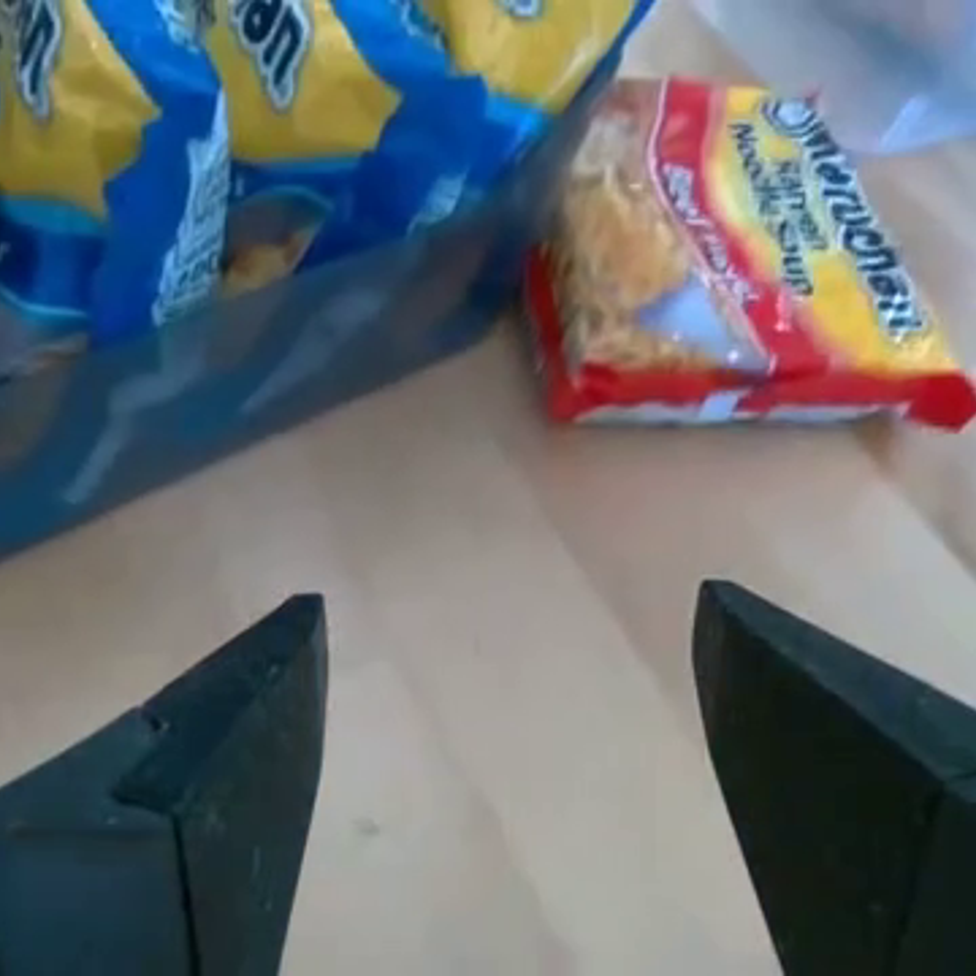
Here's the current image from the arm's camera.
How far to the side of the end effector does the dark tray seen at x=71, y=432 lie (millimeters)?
left 79 millimeters
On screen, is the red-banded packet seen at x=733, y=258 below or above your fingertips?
above
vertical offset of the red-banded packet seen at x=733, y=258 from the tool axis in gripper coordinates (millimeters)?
up 31 millimeters
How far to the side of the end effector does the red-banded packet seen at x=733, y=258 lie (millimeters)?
right 72 millimeters
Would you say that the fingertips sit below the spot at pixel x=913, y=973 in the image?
no
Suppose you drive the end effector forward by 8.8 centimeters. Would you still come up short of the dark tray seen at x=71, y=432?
no
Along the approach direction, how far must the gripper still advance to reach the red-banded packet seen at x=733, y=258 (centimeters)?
14.4 centimeters
